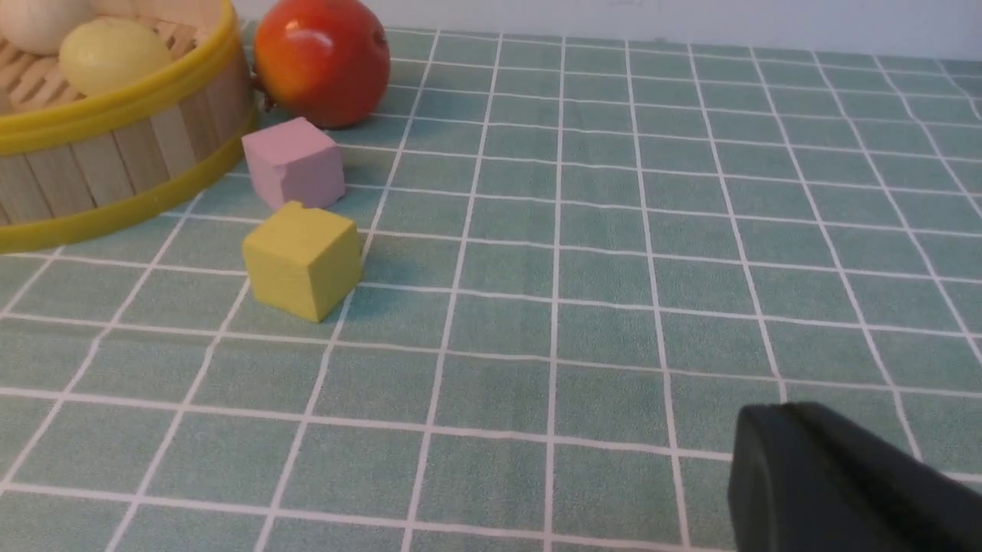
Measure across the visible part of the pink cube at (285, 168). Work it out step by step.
Real span: about 4.9 cm
Endpoints: (250, 178), (340, 154)
Span in the image = sqrt((340 - 250)^2 + (178 - 154)^2) = 93 px
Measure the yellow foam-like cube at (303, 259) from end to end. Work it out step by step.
Real span: about 5.3 cm
Endpoints: (245, 238), (358, 280)
Span in the image = sqrt((358 - 245)^2 + (280 - 238)^2) = 121 px
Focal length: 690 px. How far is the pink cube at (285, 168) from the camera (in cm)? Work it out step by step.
Distance from the camera = focal length * real span / span in the image = 690 * 4.9 / 93 = 36.4 cm
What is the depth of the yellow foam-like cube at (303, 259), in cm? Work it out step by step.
Distance from the camera = focal length * real span / span in the image = 690 * 5.3 / 121 = 30.2 cm
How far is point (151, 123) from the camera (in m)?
0.338
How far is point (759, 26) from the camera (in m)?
0.540
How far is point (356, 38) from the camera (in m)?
0.389
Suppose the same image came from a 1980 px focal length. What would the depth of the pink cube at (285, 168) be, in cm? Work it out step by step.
Distance from the camera = focal length * real span / span in the image = 1980 * 4.9 / 93 = 104.3 cm
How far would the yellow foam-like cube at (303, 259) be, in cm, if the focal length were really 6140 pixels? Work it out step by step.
Distance from the camera = focal length * real span / span in the image = 6140 * 5.3 / 121 = 268.9 cm
